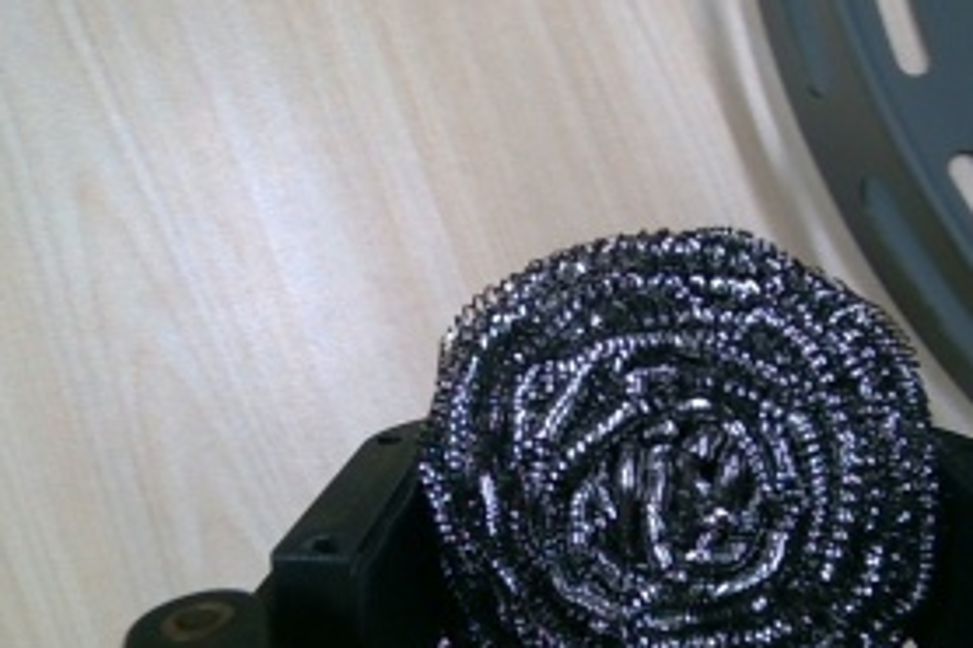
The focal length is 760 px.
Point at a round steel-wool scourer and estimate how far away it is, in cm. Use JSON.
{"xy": [680, 460], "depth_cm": 7.6}
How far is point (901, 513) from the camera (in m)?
0.079
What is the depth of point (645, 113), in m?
0.180
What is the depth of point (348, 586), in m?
0.066
